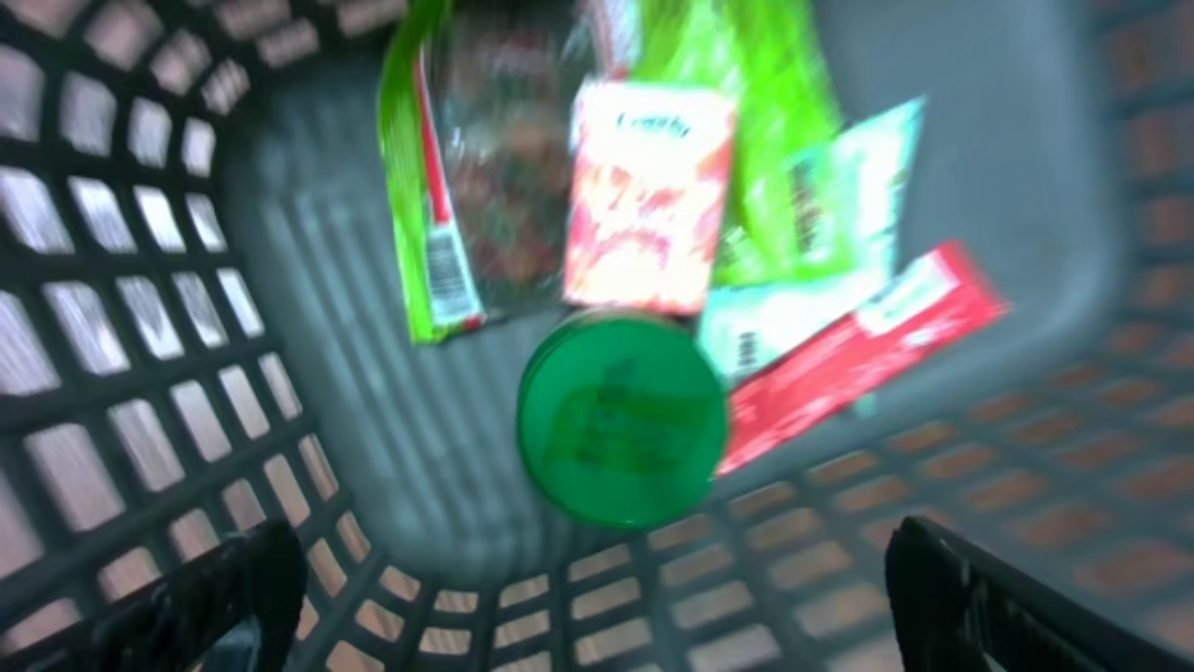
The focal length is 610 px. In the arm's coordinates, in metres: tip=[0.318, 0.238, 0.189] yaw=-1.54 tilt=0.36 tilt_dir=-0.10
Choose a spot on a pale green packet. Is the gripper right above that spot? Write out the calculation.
Pale green packet: pixel (765, 318)
Going straight down, the gripper lands at: (580, 423)
Error right in the picture ≈ 0.074 m
Error up in the picture ≈ 0.029 m
Picture right, in the arm's axes = (cos(yaw), sin(yaw)) = (cos(-1.54), sin(-1.54)) = (0.031, -1.000)
Picture up, in the arm's axes = (-sin(yaw), cos(yaw)) = (1.000, 0.031)
Move = error right × picture right + error up × picture up = 0.074 × (0.031, -1.000) + 0.029 × (1.000, 0.031) = (0.031, -0.073) m
Target = tip + move = (0.318, 0.238) + (0.031, -0.073) = (0.349, 0.165) m
Length of the move = √(0.031² + (-0.073)²) = 0.079 m
Lined up (within 0.02 m)? 0.079 ≥ 0.02, so no
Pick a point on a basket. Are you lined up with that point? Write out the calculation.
Basket: pixel (226, 400)
Going straight down, the gripper lands at: (580, 423)
Error right in the picture ≈ -0.120 m
Error up in the picture ≈ 0.001 m
Picture right, in the arm's axes = (cos(yaw), sin(yaw)) = (cos(-1.54), sin(-1.54)) = (0.031, -1.000)
Picture up, in the arm's axes = (-sin(yaw), cos(yaw)) = (1.000, 0.031)
Move = error right × picture right + error up × picture up = -0.120 × (0.031, -1.000) + 0.001 × (1.000, 0.031) = (-0.003, 0.120) m
Target = tip + move = (0.318, 0.238) + (-0.003, 0.120) = (0.315, 0.358) m
Length of the move = √((-0.003)² + 0.120²) = 0.120 m
Lined up (within 0.02 m)? 0.120 ≥ 0.02, so no
